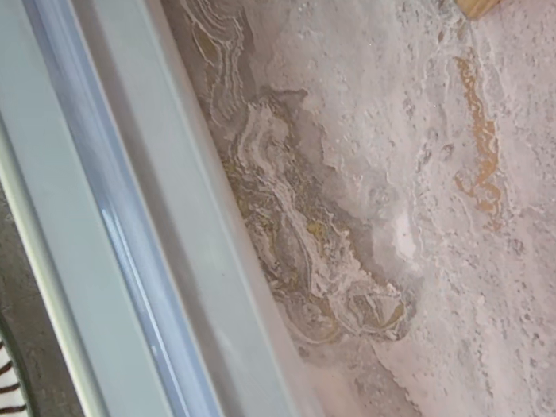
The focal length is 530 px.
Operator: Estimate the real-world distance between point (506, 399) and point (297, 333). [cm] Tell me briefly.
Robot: Point (297, 333) lies at a distance from point (506, 399) of about 8.9 centimeters.
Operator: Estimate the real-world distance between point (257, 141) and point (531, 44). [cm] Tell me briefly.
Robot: Point (531, 44) lies at a distance from point (257, 141) of about 12.6 centimeters.
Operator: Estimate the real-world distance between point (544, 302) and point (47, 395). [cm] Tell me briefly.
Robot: Point (47, 395) lies at a distance from point (544, 302) of about 19.2 centimeters.
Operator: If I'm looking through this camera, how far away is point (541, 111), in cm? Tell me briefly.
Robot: Point (541, 111) lies at roughly 21.8 centimeters from the camera.
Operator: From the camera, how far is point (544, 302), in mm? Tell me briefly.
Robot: Looking through the camera, point (544, 302) is about 206 millimeters away.
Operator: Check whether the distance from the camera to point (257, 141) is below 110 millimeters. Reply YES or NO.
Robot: NO
